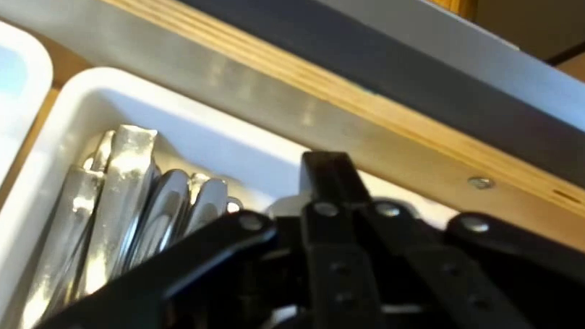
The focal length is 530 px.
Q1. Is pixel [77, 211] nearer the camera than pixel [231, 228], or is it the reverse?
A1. pixel [231, 228]

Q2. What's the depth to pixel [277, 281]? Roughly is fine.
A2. 13 cm

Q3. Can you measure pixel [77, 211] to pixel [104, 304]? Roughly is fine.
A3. 13 cm

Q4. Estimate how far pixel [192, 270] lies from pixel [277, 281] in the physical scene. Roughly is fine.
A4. 3 cm

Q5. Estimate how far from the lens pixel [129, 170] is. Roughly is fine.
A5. 22 cm

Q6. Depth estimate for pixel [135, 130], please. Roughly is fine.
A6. 22 cm

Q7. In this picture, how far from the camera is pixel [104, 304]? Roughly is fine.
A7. 9 cm

